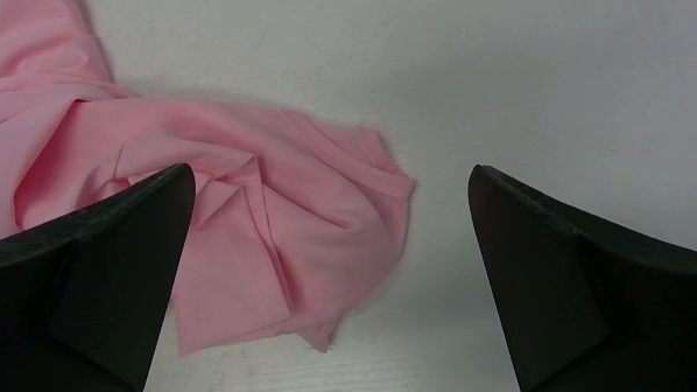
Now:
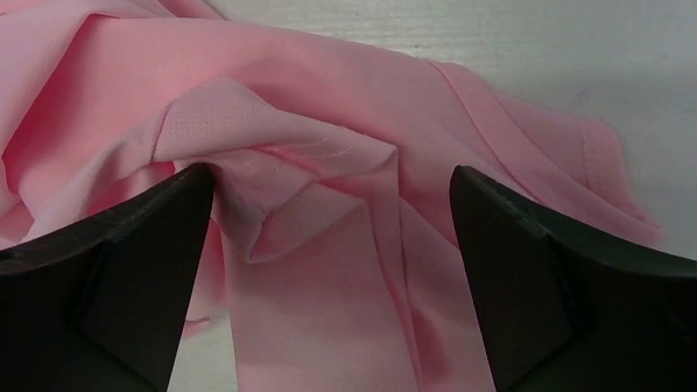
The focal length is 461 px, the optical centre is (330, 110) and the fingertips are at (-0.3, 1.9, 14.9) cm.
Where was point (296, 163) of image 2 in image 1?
[200, 170]
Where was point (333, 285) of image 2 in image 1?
[227, 238]
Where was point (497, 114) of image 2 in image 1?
[314, 132]
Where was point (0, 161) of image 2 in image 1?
[12, 200]
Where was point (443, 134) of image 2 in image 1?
[281, 146]
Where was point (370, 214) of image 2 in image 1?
[244, 194]
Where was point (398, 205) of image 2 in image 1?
[261, 189]
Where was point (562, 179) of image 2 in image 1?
[354, 162]
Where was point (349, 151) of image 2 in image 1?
[227, 157]
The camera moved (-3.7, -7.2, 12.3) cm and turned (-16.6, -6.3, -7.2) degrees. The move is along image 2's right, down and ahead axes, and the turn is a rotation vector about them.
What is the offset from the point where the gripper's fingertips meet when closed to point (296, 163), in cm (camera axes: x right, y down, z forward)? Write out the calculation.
Same point in image 1: (200, 170)
Lens distortion: small
With the camera's turn undone = (200, 170) rotated by (16.6, 6.3, 7.2) degrees = (255, 22)
Shift in y = 22 - 163 = -141 px
Pixels from centre = 22 - 110 = -88 px
Depth = (focal length * move down - pixels from centre * move ahead) / shift = (461 * (-7.2) - (-88) * 12.3) / (-141) = (-3319.2 - (-1082.4)) / (-141) = -2236.8 / (-141) = 15.9 cm
Right of the camera = (x - centre x) * depth / focal length = (296 - 330) * 15.9 / 461 = -1.2 cm
Down from the camera = (y - centre y) * depth / focal length = (163 - 110) * 15.9 / 461 = 1.8 cm
From the fingertips = (right, down, depth) - fingertips = (-1.2, 1.8, 15.9) - (-0.3, 1.9, 14.9) = (-0.9, -0.1, 1.0) cm
Between the fingers? maybe
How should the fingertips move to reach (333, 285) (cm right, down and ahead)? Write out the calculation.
Same point in image 1: (227, 238)
Lens distortion: small
With the camera's turn undone = (227, 238) rotated by (16.6, 6.3, 7.2) degrees = (276, 90)
Shift in y = 90 - 285 = -195 px
Pixels from centre = 90 - 110 = -20 px
Depth = (focal length * move down - pixels from centre * move ahead) / shift = (461 * (-7.2) - (-20) * 12.3) / (-195) = (-3319.2 - (-246)) / (-195) = -3073.2 / (-195) = 15.8 cm
Right of the camera = (x - centre x) * depth / focal length = (333 - 330) * 15.8 / 461 = 0.1 cm
Down from the camera = (y - centre y) * depth / focal length = (285 - 110) * 15.8 / 461 = 6.0 cm
From the fingertips = (right, down, depth) - fingertips = (0.1, 6.0, 15.8) - (-0.3, 1.9, 14.9) = (0.4, 4.1, 0.9) cm
Between the fingers? no
